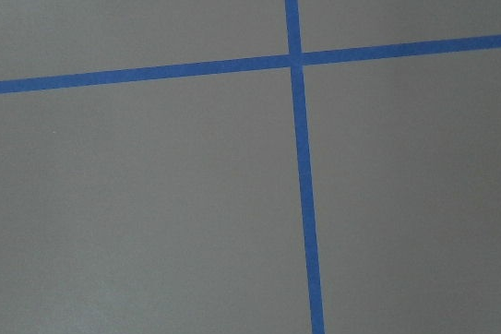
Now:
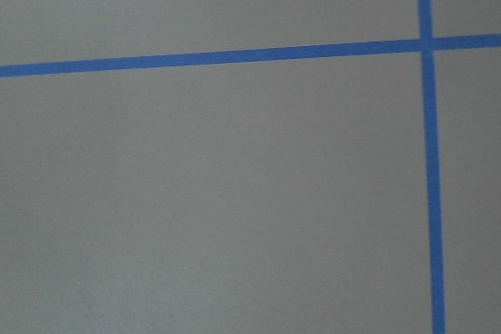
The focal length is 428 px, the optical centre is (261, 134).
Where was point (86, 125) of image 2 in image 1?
out of view
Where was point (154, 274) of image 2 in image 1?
[5, 299]
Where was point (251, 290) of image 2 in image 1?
[104, 303]
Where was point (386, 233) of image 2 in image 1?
[229, 231]
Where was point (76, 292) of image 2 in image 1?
out of view
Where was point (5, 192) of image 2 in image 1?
out of view
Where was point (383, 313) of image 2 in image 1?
[234, 309]
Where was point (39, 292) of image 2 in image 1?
out of view
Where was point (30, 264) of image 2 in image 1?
out of view
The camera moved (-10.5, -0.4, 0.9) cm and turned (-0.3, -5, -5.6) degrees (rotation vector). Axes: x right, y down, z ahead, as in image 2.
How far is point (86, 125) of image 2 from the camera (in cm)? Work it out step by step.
In image 1: out of view, so can't triangulate
Estimated depth ≈ 37.6 cm
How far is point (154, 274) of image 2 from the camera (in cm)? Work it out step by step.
In image 1: (5, 299)
Lens distortion: small
Corrected for the turn = (5, 299) rotated by (0.3, 5, 5.6) degrees = (40, 266)
Shift in x = 40 - 154 = -114 px
Pixels from centre = 40 - 261 = -221 px
Depth = (focal length × move right - pixels from centre × move ahead) / shift = (428 × (-10.5) - (-221) × 0.9) / (-114) = (-4494 - (-198.9)) / (-114) = -4295.1 / (-114) = 37.7 cm
